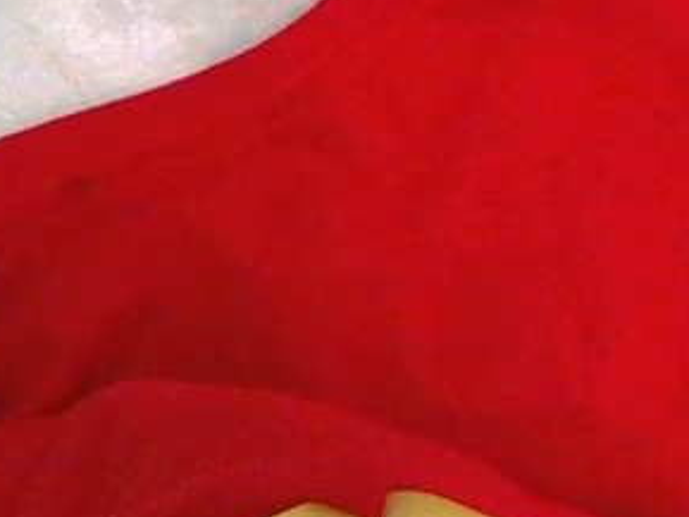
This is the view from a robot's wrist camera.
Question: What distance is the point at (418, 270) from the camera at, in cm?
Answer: About 25 centimetres.

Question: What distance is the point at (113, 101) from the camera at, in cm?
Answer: About 24 centimetres.

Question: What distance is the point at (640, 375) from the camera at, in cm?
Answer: About 27 centimetres.

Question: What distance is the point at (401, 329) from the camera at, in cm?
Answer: About 25 centimetres.

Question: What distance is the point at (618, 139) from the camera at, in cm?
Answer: About 27 centimetres.

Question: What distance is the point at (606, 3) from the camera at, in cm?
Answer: About 27 centimetres.

